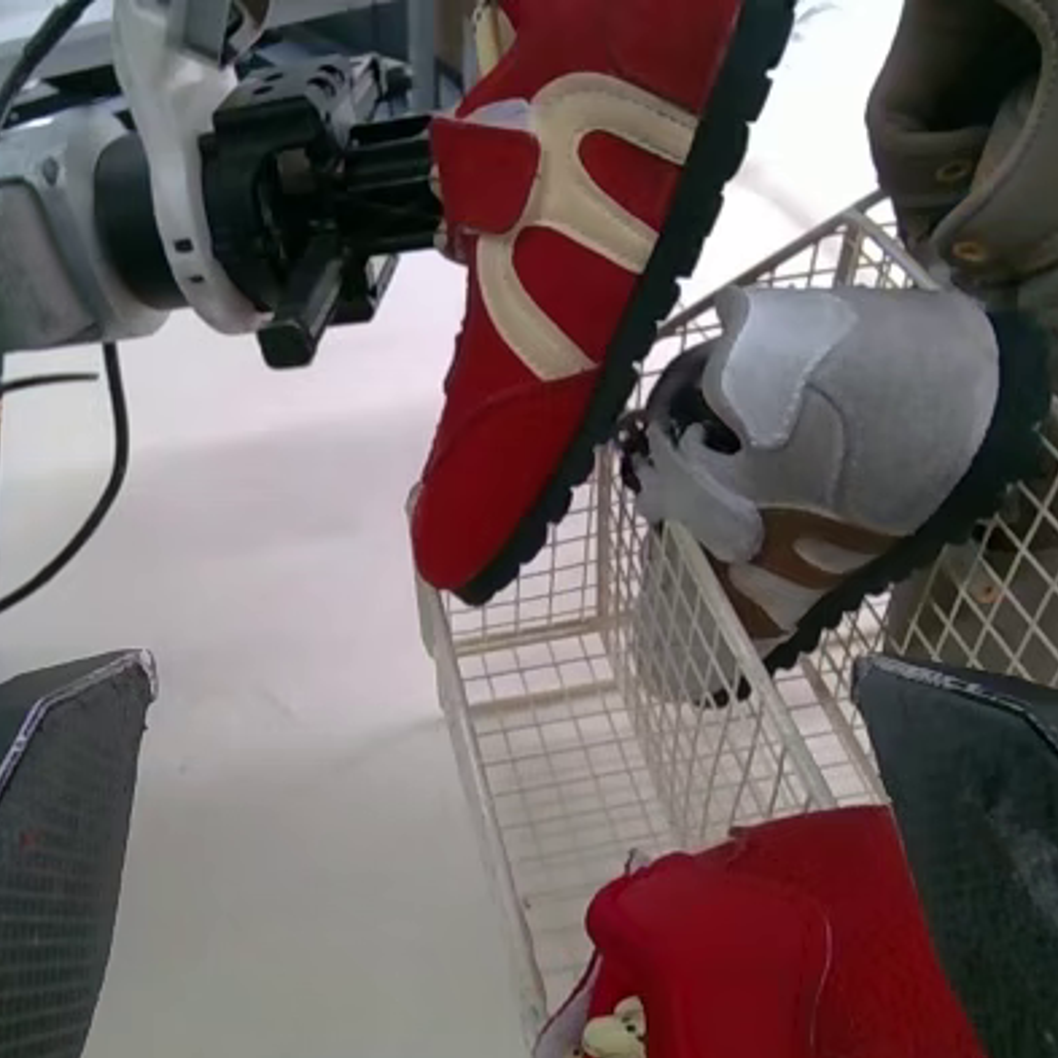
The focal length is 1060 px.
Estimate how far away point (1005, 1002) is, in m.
0.077
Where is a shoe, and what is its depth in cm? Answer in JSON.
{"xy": [585, 160], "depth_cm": 21.0}
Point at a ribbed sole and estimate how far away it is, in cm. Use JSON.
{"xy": [741, 95], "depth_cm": 19.8}
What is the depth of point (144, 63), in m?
0.254
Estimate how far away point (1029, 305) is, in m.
0.231
